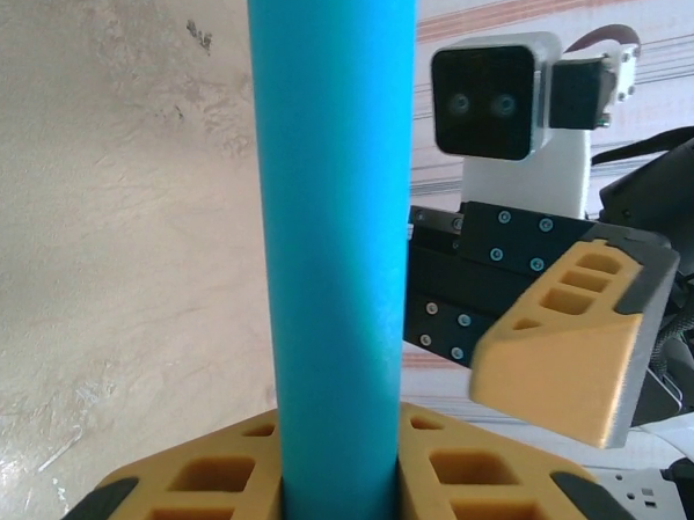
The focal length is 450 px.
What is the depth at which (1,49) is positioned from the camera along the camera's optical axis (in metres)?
0.20

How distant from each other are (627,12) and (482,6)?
172 millimetres

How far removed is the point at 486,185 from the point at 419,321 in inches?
2.52

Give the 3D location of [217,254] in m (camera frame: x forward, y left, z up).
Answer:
(0.354, 0.102, 0.005)

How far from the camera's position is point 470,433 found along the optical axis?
0.08 m

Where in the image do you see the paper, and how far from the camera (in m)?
[334, 214], 0.050 m

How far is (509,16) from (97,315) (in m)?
0.60

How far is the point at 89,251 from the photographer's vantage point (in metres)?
0.24

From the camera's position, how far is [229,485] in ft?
0.24

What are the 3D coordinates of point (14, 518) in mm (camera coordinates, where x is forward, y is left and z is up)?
(197, 149, -116)

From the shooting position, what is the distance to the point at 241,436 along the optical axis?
0.08 m

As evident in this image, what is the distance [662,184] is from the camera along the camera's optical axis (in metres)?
0.20

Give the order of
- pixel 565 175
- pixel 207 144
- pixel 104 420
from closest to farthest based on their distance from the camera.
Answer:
pixel 565 175
pixel 104 420
pixel 207 144

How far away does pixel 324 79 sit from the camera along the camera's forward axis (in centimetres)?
4.7

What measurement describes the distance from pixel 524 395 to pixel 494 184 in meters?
0.10

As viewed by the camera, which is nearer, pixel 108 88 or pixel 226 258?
pixel 108 88

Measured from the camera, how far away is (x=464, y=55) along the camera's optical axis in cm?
16.5

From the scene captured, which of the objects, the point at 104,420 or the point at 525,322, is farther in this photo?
the point at 104,420
